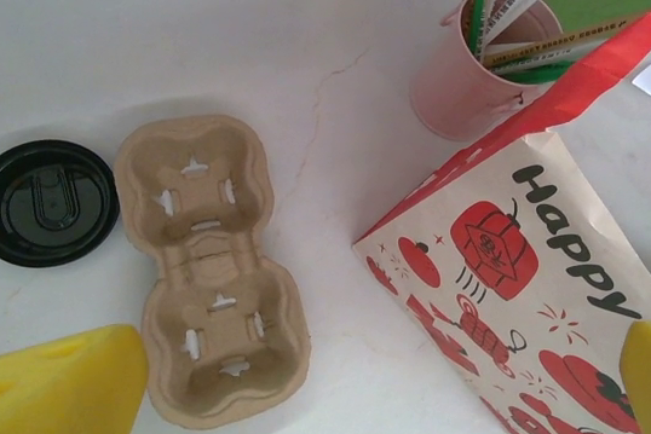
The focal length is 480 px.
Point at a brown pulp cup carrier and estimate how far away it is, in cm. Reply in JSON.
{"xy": [224, 325], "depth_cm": 35.5}
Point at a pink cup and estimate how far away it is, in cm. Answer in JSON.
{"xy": [461, 99], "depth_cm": 39.5}
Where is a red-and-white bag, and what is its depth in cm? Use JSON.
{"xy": [507, 256], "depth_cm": 21.3}
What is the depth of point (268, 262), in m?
0.339
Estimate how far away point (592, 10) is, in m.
0.497
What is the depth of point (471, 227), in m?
0.226
